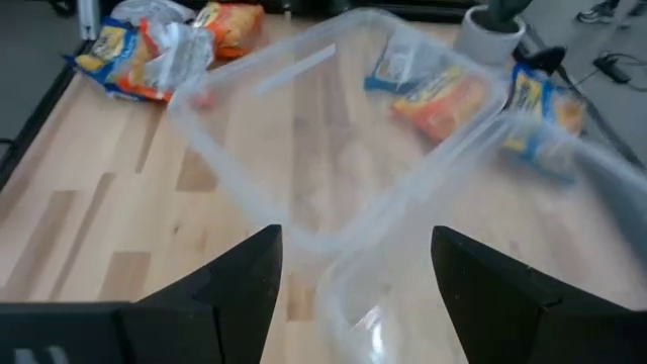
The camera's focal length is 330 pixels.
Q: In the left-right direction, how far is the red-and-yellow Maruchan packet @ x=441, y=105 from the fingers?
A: right: 14.0 centimeters
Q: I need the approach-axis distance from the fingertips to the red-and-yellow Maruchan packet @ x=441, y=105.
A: 34.9 centimeters
